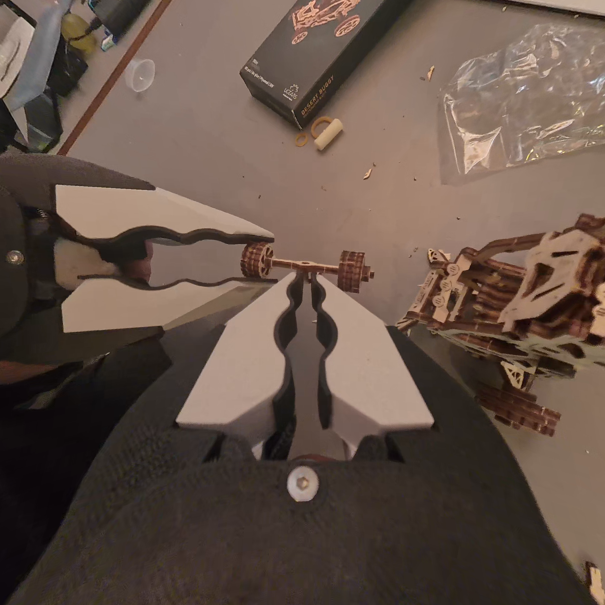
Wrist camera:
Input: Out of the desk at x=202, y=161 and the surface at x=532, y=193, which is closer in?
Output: It looks like the surface at x=532, y=193 is nearer.
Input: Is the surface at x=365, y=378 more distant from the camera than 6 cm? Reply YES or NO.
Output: YES
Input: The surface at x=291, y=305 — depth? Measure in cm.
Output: I'd say 10 cm.
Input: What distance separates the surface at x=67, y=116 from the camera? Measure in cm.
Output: Its depth is about 44 cm.
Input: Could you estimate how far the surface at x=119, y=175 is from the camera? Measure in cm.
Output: Around 13 cm.
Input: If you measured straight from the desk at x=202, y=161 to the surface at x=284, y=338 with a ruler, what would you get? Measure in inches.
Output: Looks like 11 in.
